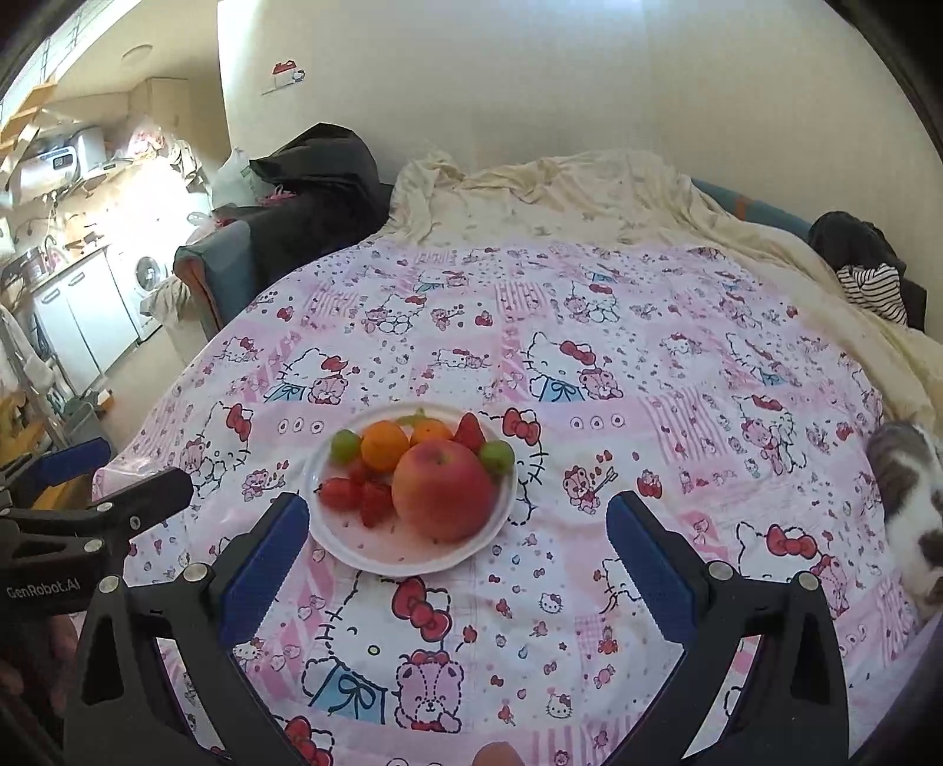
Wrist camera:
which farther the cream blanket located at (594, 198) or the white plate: The cream blanket.
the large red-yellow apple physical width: 86 mm.
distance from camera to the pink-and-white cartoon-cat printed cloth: 413 mm.
